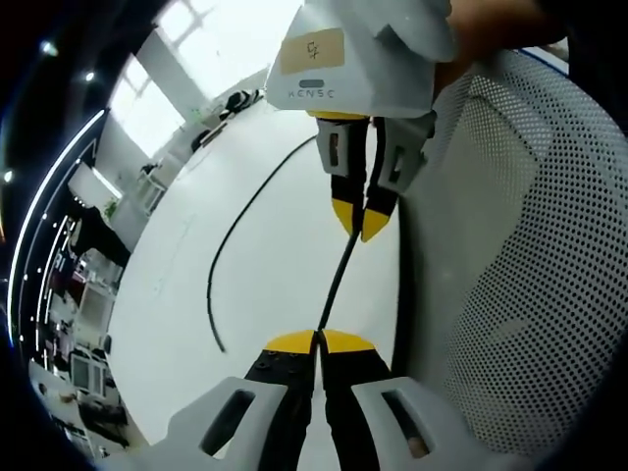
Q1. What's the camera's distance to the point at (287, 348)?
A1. 4 in

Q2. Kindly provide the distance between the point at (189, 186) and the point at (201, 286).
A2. 22 in

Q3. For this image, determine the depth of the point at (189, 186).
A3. 29 in

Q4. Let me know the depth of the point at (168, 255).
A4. 20 in

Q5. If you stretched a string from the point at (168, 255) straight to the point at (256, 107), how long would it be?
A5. 39 in

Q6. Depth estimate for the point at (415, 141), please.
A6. 4 in

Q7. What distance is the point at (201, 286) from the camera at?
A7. 14 in

